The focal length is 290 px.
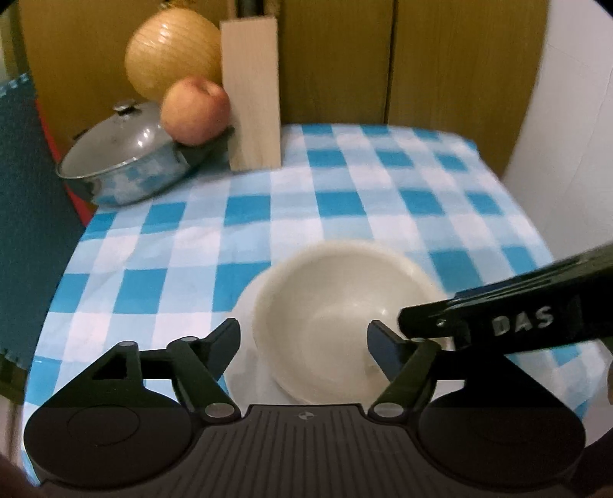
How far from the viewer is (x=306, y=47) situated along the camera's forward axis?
38.4cm

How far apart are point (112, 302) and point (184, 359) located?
21.8cm

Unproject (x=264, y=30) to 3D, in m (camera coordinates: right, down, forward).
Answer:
(-0.051, -0.282, 0.266)

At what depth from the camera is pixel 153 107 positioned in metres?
0.339

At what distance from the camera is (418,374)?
0.077 metres

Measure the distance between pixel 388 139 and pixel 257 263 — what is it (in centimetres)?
35.1

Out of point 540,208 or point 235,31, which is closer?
point 235,31

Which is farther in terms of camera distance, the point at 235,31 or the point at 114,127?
the point at 114,127

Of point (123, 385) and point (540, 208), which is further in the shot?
point (540, 208)

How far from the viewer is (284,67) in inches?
16.16

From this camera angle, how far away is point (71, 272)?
0.856ft

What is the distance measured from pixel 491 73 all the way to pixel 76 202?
3.597 feet

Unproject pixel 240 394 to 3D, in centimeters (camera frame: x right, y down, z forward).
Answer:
(-4.5, 9.2, 17.7)

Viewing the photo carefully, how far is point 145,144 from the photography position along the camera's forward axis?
33.1cm

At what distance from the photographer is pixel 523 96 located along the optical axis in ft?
1.393

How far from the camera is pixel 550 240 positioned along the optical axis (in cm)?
45.8

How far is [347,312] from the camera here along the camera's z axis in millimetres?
187

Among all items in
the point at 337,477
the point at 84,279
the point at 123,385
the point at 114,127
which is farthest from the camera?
the point at 114,127

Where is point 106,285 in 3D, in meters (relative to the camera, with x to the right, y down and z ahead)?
(-0.214, 0.028, 0.251)

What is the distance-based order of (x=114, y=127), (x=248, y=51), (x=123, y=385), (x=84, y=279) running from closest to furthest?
(x=123, y=385) → (x=84, y=279) → (x=248, y=51) → (x=114, y=127)

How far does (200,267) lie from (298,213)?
0.411 feet

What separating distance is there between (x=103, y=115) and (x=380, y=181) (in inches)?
21.76

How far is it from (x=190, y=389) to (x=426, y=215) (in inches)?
12.96
